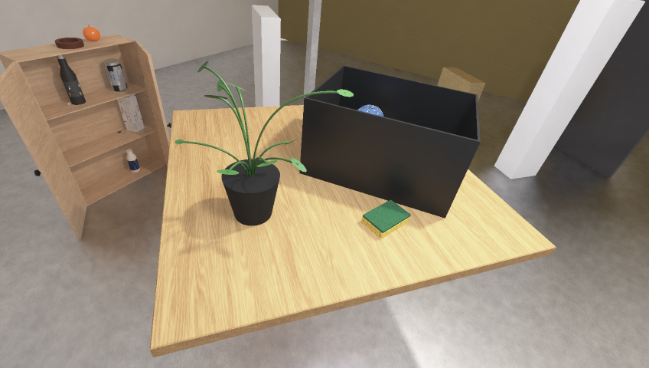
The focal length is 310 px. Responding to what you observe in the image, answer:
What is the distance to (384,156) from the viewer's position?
0.750m

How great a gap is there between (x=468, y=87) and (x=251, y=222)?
250.5cm

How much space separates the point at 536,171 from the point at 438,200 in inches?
83.44

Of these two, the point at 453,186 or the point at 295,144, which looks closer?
the point at 453,186

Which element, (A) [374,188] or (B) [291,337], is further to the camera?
(B) [291,337]

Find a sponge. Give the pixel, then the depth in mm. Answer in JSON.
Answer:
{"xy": [386, 218], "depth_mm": 724}

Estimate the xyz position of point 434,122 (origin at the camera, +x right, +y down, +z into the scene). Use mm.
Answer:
(336, -189, 959)

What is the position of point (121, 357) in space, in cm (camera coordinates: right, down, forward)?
(-74.4, 63.5, 114.7)

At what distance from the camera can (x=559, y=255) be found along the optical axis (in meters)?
1.778

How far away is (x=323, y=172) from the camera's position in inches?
33.13

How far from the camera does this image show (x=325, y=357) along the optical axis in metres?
1.217

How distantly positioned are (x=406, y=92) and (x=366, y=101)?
0.416 feet

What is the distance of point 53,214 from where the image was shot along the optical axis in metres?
1.652

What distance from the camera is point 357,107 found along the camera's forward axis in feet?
3.351

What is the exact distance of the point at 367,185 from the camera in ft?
2.668

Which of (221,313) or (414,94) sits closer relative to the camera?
(221,313)

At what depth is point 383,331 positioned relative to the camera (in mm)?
1324

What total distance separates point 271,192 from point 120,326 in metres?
1.056
